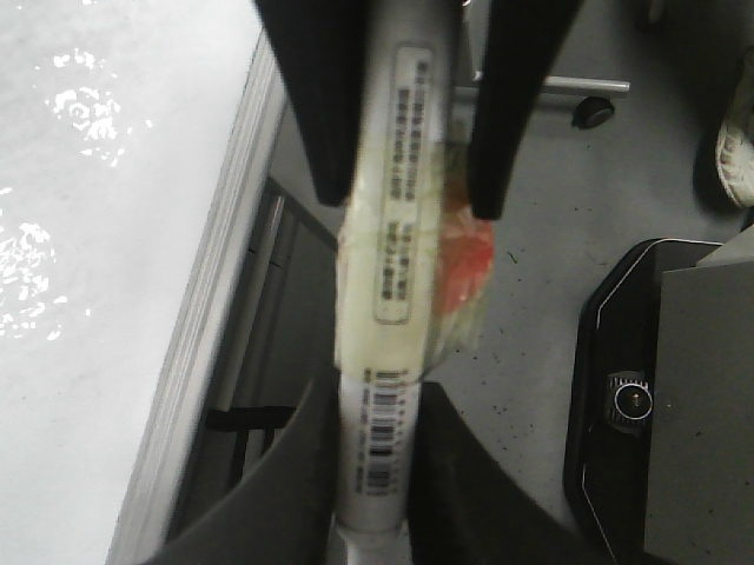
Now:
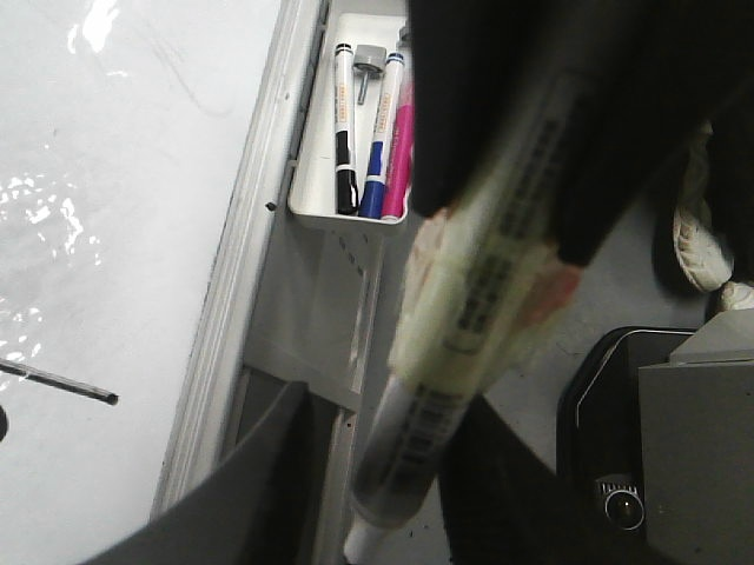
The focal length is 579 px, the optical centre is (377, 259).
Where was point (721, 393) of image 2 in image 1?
[738, 287]
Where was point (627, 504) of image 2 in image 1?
[636, 396]
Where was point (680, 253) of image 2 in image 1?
[721, 166]
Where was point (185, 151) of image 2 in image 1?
out of view
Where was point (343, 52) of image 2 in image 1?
out of view
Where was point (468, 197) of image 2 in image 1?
moved
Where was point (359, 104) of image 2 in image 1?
out of view
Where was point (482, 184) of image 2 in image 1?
moved
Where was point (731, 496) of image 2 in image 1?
[735, 382]
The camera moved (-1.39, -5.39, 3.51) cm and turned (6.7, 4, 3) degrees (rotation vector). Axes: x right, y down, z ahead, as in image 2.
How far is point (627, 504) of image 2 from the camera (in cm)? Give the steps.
In image 1: (636, 396)
Lens distortion: small
Without the rotation = (636, 396) rotated by (-6.7, -4, -3) degrees = (605, 452)
Parallax in y = 452 - 504 = -52 px
Pixels from centre = 452 - 259 = 193 px
Depth = (focal length · move down - pixels from centre · move ahead) / parallax = (579 · (-5.39) - 193 · 3.51) / (-52) = (-3120.81 - 677.43) / (-52) = -3798.24 / (-52) = 73.0 cm
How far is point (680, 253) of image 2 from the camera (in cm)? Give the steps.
In image 1: (721, 166)
Lens distortion: small
Without the rotation = (721, 166) rotated by (-6.7, -4, -3) degrees = (661, 221)
Parallax in y = 221 - 253 = -32 px
Pixels from centre = 221 - 259 = -38 px
Depth = (focal length · move down - pixels from centre · move ahead) / parallax = (579 · (-5.39) - (-38) · 3.51) / (-32) = (-3120.81 - (-133.38)) / (-32) = -2987.43 / (-32) = 93.4 cm
